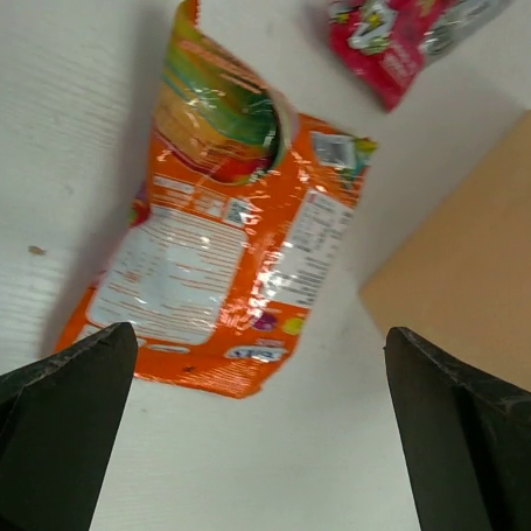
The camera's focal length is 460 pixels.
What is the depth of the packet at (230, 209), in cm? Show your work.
Real span ≈ 14.5 cm
Edge pixels: (169, 381), (273, 90)
Span in pixels = sqrt((273 - 169)^2 + (381 - 90)^2) = 309 px
Distance from the camera = focal length * real span / span in pixels = 460 * 14.5 / 309 = 21.6 cm
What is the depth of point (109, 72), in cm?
19.4
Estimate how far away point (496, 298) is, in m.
0.252
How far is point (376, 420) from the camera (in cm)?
36.9
